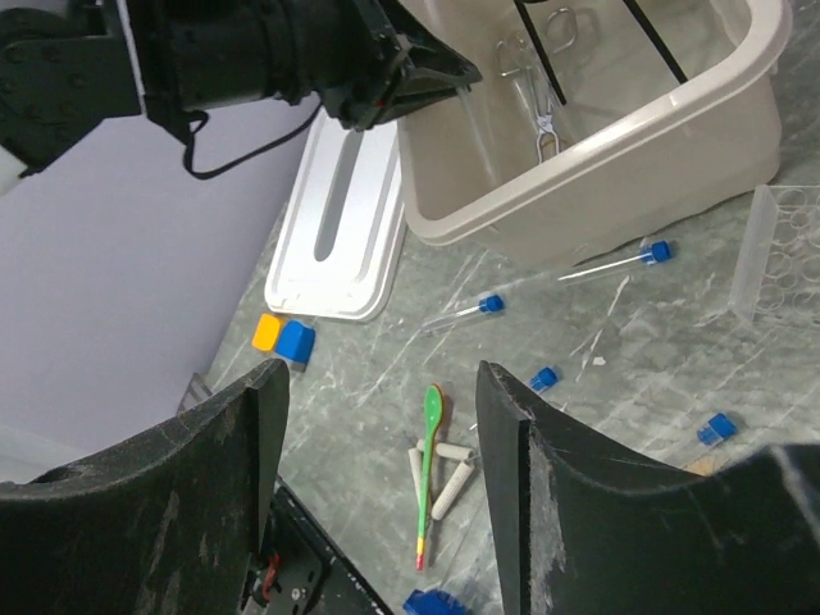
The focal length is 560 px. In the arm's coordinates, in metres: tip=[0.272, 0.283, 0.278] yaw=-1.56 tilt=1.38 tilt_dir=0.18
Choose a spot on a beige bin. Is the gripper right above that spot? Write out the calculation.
Beige bin: at (670, 144)
Where the gripper would land: (697, 480)
Error right in the picture ≈ 0.055 m (as if seen from straight overhead; perspective puts the point's pixel left of the landing spot)
Error up in the picture ≈ 0.143 m
Picture right, in the arm's axes = (cos(yaw), sin(yaw)) = (cos(-1.56), sin(-1.56)) = (0.011, -1.000)
Picture up, in the arm's axes = (-sin(yaw), cos(yaw)) = (1.000, 0.011)
Move = error right * picture right + error up * picture up = 0.055 * (0.011, -1.000) + 0.143 * (1.000, 0.011) = (0.144, -0.053) m
Goal = tip + move = (0.272, 0.283) + (0.144, -0.053) = (0.416, 0.230) m
Length of the move = sqrt(0.144^2 + (-0.053)^2) = 0.153 m
Lined up (within 0.02 m)? 0.153 >= 0.02, so no
